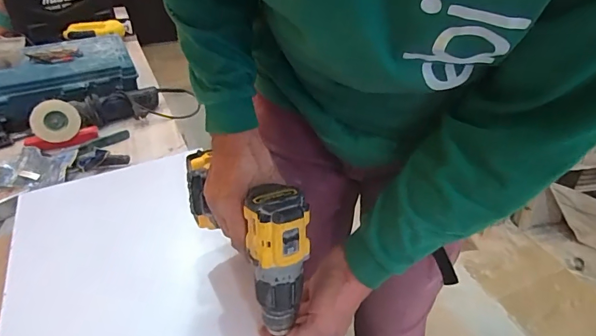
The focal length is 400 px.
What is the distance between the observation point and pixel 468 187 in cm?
35.1

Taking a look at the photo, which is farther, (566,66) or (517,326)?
(517,326)

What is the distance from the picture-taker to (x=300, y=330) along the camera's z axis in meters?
0.463

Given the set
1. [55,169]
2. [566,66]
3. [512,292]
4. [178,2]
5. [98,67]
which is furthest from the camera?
[512,292]

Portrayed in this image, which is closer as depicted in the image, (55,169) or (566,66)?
(566,66)

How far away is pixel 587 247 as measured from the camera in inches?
56.26

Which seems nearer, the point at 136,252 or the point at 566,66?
the point at 566,66

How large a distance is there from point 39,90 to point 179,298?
775 mm

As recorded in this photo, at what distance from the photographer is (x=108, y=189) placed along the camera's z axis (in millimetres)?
866

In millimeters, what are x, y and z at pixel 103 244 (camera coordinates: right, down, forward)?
(-357, 140, 769)

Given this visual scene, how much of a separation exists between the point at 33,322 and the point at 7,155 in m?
0.553

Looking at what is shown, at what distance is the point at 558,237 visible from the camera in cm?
149.4

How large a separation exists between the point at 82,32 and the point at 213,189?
1316mm

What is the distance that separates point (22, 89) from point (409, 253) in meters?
1.073

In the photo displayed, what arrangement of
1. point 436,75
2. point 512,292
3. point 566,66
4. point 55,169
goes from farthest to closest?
point 512,292 > point 55,169 > point 436,75 > point 566,66

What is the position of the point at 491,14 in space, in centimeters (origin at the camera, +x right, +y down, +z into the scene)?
(11.2, -8.8, 22.0)

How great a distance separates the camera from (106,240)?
2.556ft

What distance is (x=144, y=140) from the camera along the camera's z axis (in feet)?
3.363

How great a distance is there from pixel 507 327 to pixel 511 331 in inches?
0.47

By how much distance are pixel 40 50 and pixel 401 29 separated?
4.266 feet

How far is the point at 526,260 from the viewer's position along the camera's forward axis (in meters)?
1.386

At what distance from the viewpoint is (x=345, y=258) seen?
1.517 feet

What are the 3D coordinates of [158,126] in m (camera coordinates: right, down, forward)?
(-0.365, -0.110, 1.070)
